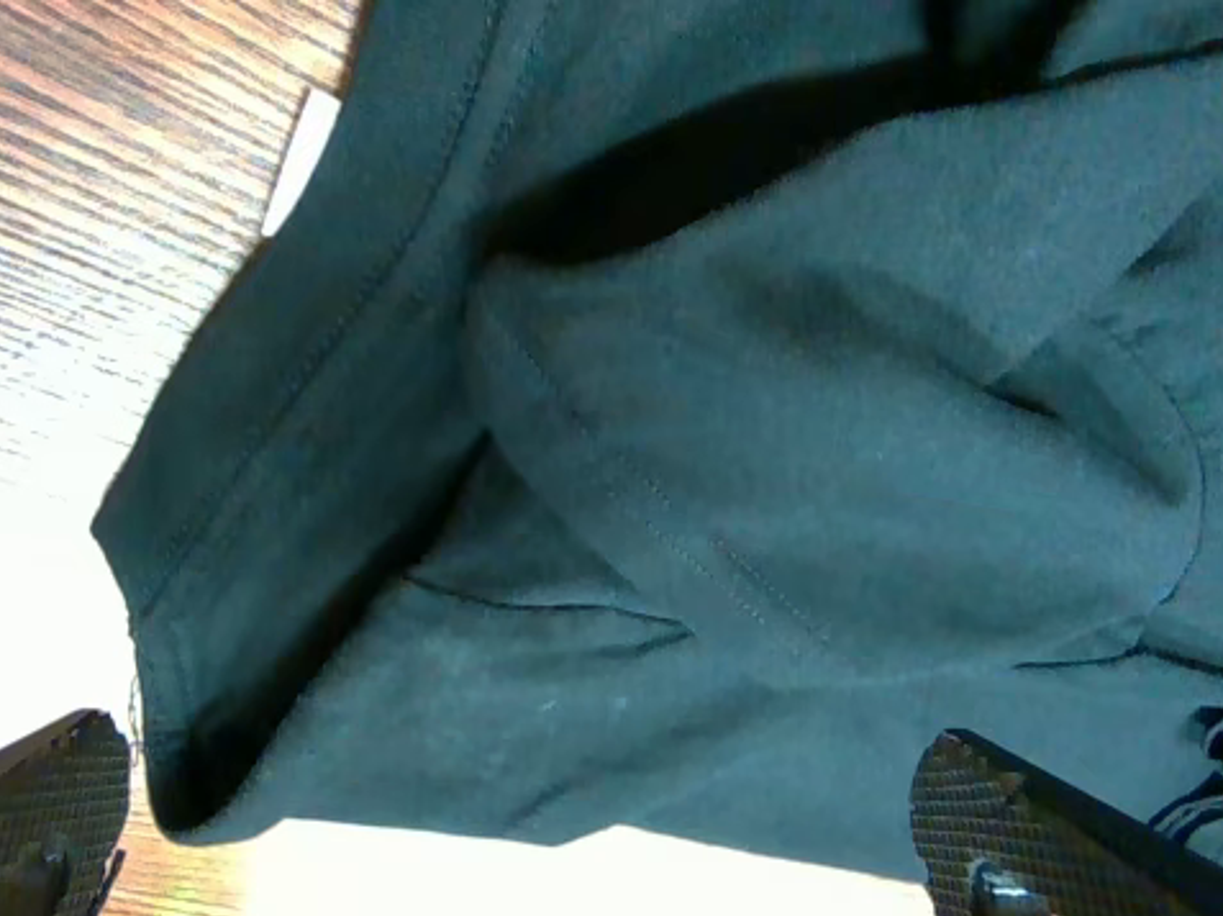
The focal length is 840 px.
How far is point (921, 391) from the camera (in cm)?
15.4
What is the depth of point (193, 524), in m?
0.169
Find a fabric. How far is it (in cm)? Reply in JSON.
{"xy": [742, 434], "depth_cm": 15.7}
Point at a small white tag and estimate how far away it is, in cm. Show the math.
Position in the image: (314, 124)
Edge pixels: (276, 231), (326, 93)
Apparent span = √((326 - 276)² + (231 - 93)²) = 147 px
Actual span ≈ 2.4 cm
Depth = focal length × actual span / apparent span = 840 × 2.4 / 147 = 13.7 cm
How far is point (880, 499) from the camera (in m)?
0.170
